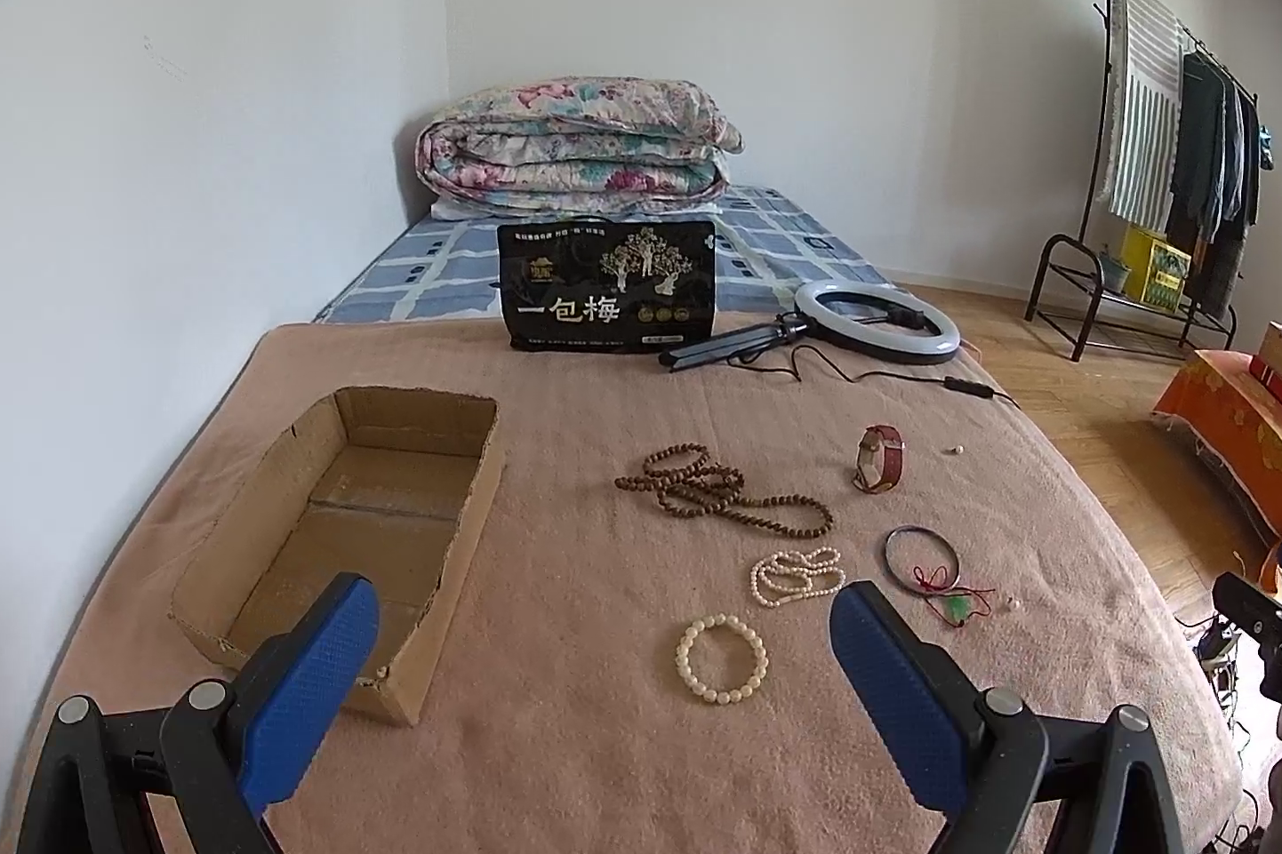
Camera-to-cardboard box @ [381, 484] range, in cm? Leave out the unit. Answer: 42.9
Measure the width of the black bag from the image. Report lengths in cm. Leave out the unit. Answer: 14.3
How long would the black bag be if I held it up to a ruler, in cm? Leave out the unit. Answer: 23.5
Which has the lower depth value, the tan blanket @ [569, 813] or the black bag? Answer: tan blanket
